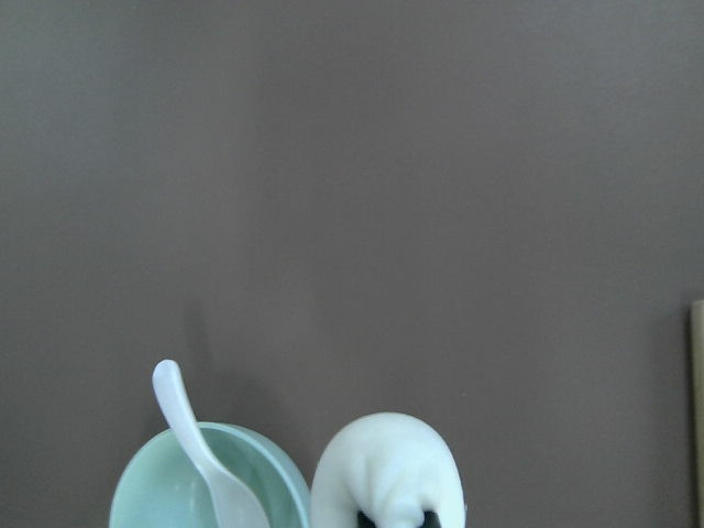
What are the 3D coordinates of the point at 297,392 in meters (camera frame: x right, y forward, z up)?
(-0.037, 0.338, -0.086)

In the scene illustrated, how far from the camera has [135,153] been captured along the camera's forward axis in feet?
1.347

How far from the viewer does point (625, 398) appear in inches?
11.02

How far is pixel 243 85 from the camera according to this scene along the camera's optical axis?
0.388 meters

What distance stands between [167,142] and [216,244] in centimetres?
9.8

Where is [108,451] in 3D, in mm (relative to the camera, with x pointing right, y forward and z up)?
(-182, 377, -141)

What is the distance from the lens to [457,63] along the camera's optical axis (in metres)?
0.338

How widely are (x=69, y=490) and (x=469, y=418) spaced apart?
0.999 ft

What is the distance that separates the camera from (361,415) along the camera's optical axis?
32.3 cm

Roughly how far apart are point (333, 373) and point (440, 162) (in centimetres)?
15.4

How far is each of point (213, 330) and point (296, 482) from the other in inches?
4.91

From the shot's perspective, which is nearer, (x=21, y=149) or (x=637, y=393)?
(x=637, y=393)

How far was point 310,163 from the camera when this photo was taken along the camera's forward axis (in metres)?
0.360

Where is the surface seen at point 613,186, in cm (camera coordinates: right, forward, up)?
(15.2, 29.8, 4.4)

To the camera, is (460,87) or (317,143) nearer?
(460,87)

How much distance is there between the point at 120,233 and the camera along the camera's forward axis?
403mm

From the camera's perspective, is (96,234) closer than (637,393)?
No

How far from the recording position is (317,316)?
342mm

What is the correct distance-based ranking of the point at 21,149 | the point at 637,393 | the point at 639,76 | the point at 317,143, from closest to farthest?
1. the point at 637,393
2. the point at 639,76
3. the point at 317,143
4. the point at 21,149

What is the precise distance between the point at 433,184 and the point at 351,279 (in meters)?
0.083

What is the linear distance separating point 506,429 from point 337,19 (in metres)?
0.302

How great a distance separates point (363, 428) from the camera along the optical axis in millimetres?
166

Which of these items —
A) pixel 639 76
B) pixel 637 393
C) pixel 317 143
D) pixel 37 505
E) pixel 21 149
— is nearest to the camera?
pixel 637 393
